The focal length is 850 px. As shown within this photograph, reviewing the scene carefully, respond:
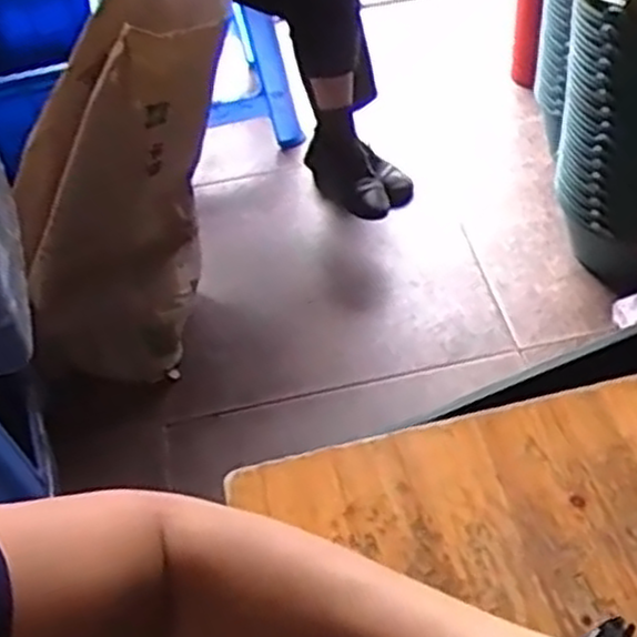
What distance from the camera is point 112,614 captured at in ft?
1.118

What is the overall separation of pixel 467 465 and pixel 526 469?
3.0 centimetres

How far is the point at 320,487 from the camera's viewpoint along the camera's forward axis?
0.438 metres

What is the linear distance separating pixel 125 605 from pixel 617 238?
1222 mm

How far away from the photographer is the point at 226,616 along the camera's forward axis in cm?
34.3

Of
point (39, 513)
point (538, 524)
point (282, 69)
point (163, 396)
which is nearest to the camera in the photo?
point (39, 513)

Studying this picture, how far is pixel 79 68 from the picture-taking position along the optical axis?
45.93 inches

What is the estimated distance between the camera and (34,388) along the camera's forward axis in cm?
132.0

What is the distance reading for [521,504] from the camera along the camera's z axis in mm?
420

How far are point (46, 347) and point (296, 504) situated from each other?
3.146 feet

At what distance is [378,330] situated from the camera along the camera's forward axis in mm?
1489

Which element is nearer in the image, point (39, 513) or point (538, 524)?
point (39, 513)

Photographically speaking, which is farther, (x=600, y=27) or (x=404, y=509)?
(x=600, y=27)

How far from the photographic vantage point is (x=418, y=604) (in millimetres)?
325

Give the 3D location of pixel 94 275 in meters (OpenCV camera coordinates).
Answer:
(-0.346, -0.066, 1.323)

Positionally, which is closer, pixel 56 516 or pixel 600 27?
pixel 56 516

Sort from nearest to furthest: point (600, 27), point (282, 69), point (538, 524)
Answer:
point (538, 524) < point (600, 27) < point (282, 69)

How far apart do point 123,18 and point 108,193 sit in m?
0.278

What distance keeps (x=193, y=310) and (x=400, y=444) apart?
1038 mm

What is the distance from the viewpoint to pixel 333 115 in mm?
1501

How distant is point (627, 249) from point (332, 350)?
522 mm

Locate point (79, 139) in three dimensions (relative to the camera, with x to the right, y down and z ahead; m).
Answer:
(-0.329, -0.247, 1.182)

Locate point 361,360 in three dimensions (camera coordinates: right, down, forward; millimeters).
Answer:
(74, 72, 1464)
